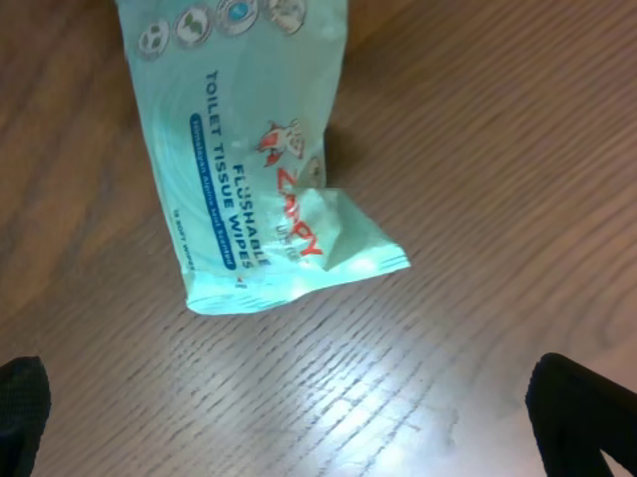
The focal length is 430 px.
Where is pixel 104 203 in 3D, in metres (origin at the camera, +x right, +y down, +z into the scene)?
(-0.085, -0.014, 0.165)

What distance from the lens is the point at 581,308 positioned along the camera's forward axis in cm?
20.2

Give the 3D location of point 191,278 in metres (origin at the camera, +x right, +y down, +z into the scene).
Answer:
(-0.044, 0.014, 0.147)

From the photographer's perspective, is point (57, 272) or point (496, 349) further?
point (496, 349)

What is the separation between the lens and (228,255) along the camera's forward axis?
13.4cm

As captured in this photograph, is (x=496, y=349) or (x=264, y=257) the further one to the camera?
(x=496, y=349)

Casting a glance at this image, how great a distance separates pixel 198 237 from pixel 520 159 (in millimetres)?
133

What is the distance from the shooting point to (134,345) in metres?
0.181

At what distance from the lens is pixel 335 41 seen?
12.9 centimetres

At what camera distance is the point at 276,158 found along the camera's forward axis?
4.83 inches

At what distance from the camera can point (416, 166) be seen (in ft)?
0.576

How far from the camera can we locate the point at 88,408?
0.611ft

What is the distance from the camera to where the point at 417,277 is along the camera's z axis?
18.8 centimetres

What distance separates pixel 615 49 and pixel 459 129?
0.067 m

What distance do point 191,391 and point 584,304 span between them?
0.182 m

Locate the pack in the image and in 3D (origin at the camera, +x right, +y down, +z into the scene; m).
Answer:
(251, 172), at (-0.019, -0.019, 0.123)

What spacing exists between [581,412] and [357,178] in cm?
11.4

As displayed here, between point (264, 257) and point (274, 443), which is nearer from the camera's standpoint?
point (264, 257)
